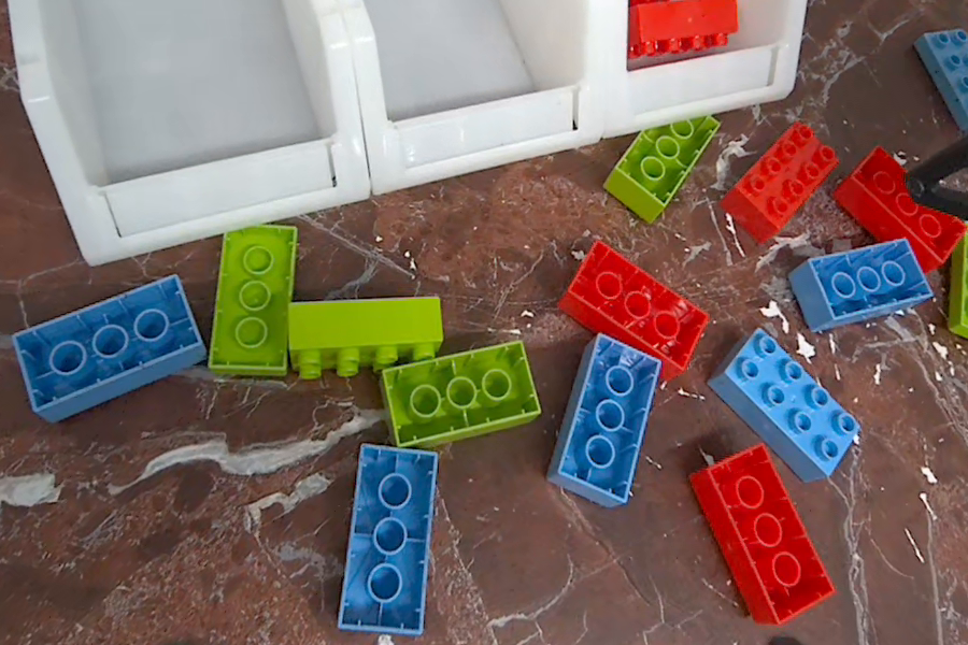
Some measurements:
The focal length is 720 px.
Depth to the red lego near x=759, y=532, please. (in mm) Roughly 320 mm.
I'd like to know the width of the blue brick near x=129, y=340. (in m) Roughly 0.039 m.
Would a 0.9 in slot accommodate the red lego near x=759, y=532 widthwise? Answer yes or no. No.
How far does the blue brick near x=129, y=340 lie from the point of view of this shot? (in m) Roughly 0.299 m.
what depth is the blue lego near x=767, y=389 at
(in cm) Roughly 33.9 cm.
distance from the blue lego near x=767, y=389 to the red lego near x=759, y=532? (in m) Roughly 0.060 m.
